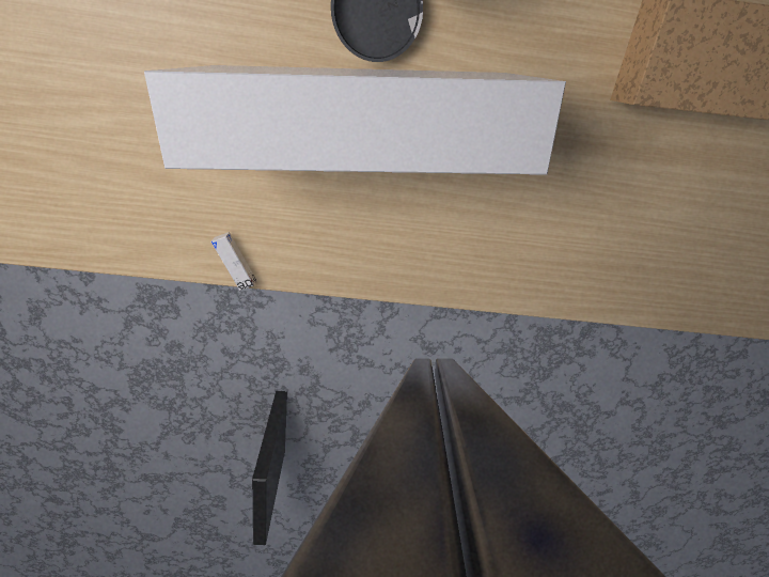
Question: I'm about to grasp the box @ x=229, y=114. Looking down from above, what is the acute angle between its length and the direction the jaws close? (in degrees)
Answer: 2 deg

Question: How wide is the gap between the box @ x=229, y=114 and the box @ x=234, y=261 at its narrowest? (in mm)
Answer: 93 millimeters

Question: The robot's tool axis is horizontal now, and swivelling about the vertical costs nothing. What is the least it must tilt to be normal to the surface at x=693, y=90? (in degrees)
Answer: 90 deg

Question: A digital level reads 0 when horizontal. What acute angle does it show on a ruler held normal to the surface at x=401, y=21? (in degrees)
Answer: 90 deg

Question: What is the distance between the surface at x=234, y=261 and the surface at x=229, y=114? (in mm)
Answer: 200 millimeters

